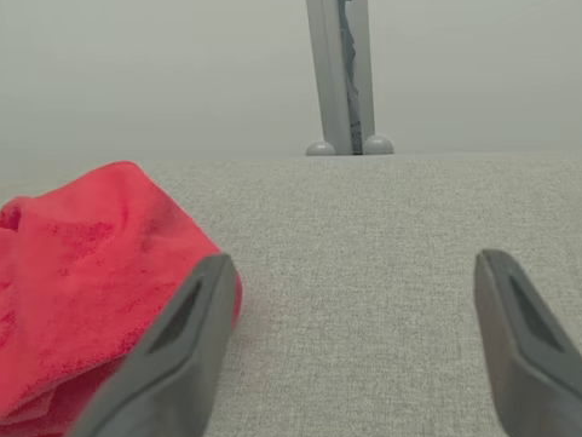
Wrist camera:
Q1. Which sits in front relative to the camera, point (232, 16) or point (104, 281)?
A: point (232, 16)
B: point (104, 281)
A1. B

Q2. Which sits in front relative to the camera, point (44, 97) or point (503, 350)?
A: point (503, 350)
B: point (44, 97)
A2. A

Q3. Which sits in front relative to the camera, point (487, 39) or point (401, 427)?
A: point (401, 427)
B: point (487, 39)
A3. A

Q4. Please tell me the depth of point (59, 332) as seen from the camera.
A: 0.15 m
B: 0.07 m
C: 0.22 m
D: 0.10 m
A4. C

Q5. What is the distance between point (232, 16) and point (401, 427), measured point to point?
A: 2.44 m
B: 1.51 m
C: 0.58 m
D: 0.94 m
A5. C

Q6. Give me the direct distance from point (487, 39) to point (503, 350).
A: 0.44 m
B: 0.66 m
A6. B

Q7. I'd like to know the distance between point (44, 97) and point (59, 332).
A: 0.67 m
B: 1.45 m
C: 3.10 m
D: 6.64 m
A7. A

